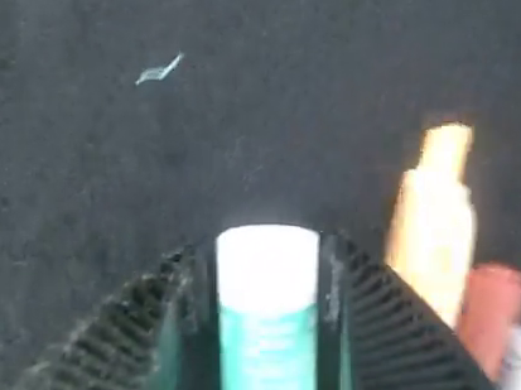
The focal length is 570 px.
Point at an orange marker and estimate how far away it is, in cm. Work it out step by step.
Position in the image: (433, 218)
Endpoints: (393, 210), (475, 230)
Span in the image = √((475 − 393)² + (230 − 210)²) = 84 px
Physical span ≈ 1.8 cm
Distance = focal length × physical span ÷ span in the image = 570 × 1.8 ÷ 84 = 12.2 cm
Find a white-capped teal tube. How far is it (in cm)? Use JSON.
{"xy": [268, 330], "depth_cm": 11.5}
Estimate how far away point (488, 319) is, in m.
0.127
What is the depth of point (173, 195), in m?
0.122
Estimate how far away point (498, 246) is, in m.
0.130
